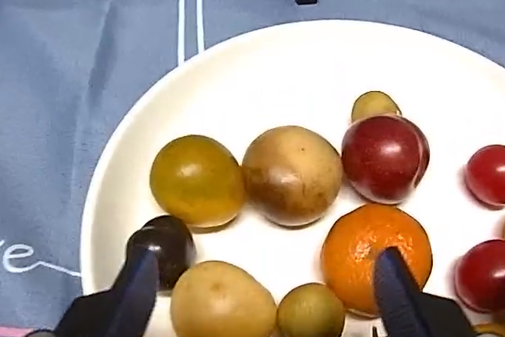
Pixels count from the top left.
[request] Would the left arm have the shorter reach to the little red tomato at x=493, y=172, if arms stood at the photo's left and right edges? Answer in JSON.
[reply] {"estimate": "no"}
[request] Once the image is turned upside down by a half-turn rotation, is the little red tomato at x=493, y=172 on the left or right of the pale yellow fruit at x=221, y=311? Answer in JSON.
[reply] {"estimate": "left"}
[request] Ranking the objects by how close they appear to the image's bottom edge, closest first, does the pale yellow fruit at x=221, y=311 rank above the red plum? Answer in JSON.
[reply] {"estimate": "yes"}
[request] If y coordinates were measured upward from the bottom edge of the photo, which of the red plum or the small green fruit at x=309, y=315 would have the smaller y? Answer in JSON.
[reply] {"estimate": "the small green fruit"}
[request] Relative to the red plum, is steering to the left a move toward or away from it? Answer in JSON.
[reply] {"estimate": "away from"}
